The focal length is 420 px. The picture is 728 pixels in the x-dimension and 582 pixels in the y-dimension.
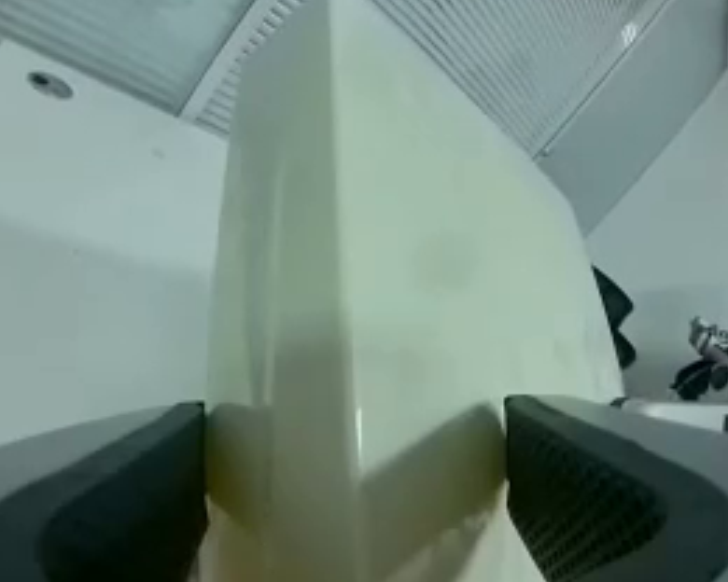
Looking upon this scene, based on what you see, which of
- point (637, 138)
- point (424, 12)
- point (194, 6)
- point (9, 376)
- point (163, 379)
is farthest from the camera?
point (637, 138)

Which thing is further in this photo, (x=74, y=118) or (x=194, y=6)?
(x=194, y=6)

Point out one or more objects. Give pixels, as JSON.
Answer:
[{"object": "pale yellow folder", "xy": [379, 242]}]

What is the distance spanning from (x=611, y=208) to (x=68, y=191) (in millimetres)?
2501

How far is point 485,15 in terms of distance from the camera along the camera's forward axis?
81.8 cm

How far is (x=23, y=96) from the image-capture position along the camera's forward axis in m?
0.39

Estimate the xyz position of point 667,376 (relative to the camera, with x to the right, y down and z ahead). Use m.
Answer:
(1.600, 0.516, 2.011)

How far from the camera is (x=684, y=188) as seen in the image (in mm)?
1966

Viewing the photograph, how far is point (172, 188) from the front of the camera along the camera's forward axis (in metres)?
0.50

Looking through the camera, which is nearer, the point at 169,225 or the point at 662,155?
the point at 169,225

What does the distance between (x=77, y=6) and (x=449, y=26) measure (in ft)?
2.42

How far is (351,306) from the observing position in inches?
3.21

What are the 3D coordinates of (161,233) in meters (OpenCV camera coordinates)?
(-0.222, -0.057, 0.431)

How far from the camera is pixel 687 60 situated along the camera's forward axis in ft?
4.72

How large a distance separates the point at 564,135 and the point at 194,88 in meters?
1.26

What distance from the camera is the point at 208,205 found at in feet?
1.75

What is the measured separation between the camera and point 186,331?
369mm

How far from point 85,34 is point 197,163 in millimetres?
277
